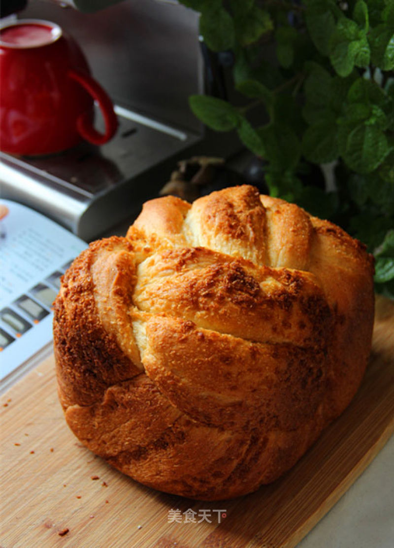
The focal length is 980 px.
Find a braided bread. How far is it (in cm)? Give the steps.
Pixel: (213, 341)
Opposite edges: (69, 424), (364, 249)
Size in pixels = sqrt((364 - 69)^2 + (424 - 249)^2) = 343 px
Real size: about 18.0 cm
Depth = focal length * real size / size in pixels = 980 * 18.0 / 343 = 51.4 cm
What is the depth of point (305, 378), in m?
0.52
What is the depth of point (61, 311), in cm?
52.1
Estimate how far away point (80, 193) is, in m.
0.70
